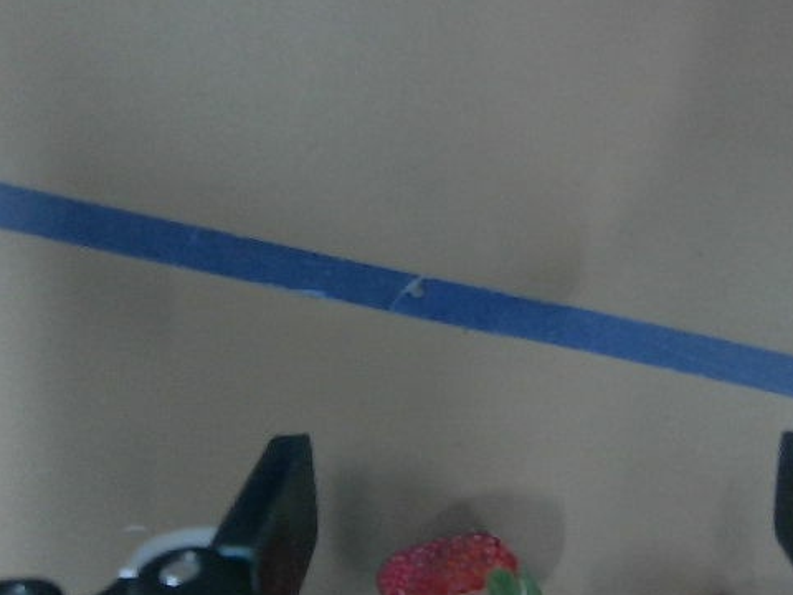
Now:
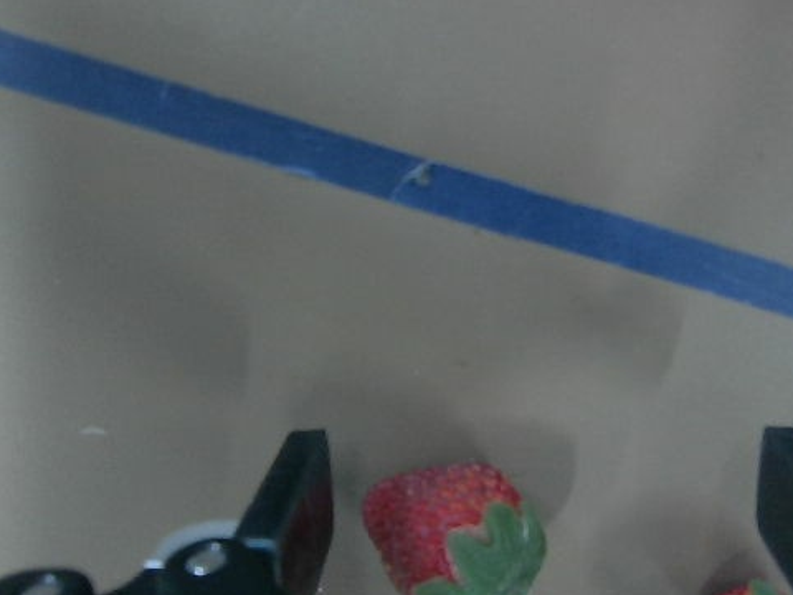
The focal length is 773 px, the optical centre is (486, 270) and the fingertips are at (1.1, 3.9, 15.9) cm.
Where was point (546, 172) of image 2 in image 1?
[521, 278]
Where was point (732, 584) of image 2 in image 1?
out of view
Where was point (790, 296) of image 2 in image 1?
[738, 367]
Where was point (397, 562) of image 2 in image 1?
out of view
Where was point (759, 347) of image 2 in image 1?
[716, 412]
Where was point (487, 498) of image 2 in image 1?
[488, 565]
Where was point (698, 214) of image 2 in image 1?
[653, 303]
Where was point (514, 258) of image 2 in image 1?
[499, 352]
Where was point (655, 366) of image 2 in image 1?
[629, 434]
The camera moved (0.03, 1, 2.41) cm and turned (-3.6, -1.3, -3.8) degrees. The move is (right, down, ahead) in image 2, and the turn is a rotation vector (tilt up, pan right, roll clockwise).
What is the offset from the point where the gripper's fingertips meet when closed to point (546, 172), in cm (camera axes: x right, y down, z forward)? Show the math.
In image 1: (521, 278)
Lens distortion: small
Without the rotation = (521, 278) rotated by (3.6, 1.3, 3.8) degrees = (540, 232)
Disparity in y = 232 - 172 = 60 px
Pixels from centre = 232 - 270 = -38 px
Depth = (focal length · move down - pixels from centre · move ahead) / disparity = (773 · 1 - (-38) · 2.41) / 60 = (773 - (-91.58)) / 60 = 864.58 / 60 = 14.4 cm
Right of the camera = (x - centre x) · depth / focal length = (546 - 486) · 14.4 / 773 = 1.1 cm
Down from the camera = (y - centre y) · depth / focal length = (172 - 270) · 14.4 / 773 = -1.8 cm
Offset = (right, down, depth) - fingertips = (1.1, -1.8, 14.4) - (1.1, 3.9, 15.9) = (0.0, -5.7, -1.5) cm
Between the fingers? no
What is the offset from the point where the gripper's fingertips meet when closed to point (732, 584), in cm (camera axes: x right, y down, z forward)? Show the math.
In image 1: out of view, so can't triangulate
Depth by eye ≈ 17.9 cm
Right of the camera = (x - centre x) · depth / focal length = (732 - 486) · 17.9 / 773 = 5.7 cm
Down from the camera = (y - centre y) · depth / focal length = (584 - 270) · 17.9 / 773 = 7.3 cm
Offset = (right, down, depth) - fingertips = (5.7, 7.3, 17.9) - (1.1, 3.9, 15.9) = (4.6, 3.4, 2.0) cm
Between the fingers? no
